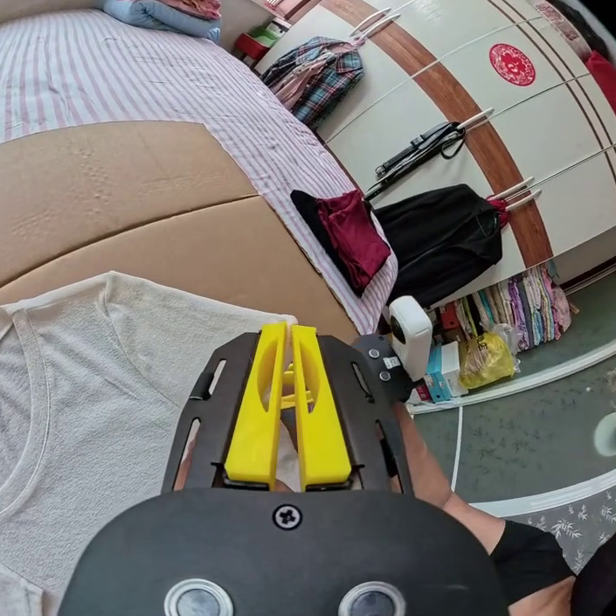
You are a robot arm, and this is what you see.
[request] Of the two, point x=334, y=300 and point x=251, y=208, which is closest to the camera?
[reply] point x=251, y=208
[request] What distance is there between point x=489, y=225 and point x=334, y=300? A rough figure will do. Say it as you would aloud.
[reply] one hundred sixty-seven centimetres
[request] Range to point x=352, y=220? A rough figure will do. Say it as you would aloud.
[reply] eighty-six centimetres
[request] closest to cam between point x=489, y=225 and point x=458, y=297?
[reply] point x=489, y=225
